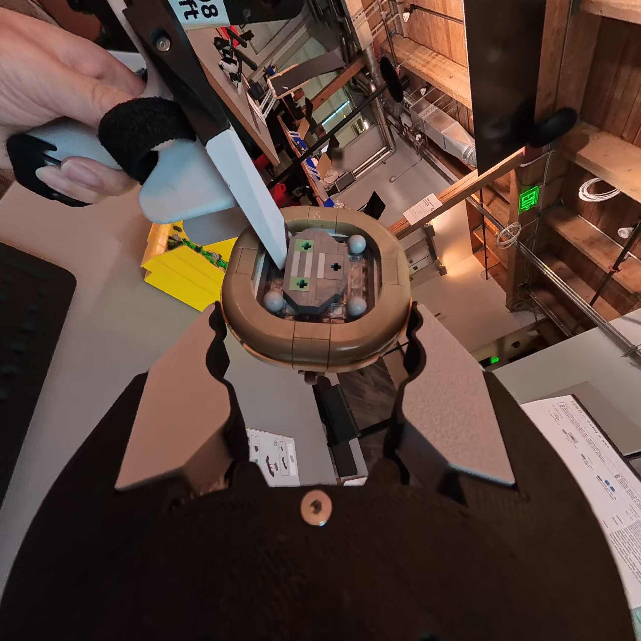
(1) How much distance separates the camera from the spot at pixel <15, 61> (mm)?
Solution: 108
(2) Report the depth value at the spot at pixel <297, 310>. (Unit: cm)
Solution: 12.8
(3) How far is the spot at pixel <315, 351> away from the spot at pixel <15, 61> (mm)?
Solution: 169
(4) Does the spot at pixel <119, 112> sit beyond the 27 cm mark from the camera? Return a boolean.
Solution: False
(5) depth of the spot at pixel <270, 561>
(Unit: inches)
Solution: 1.7
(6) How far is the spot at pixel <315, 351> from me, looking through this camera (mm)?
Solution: 117
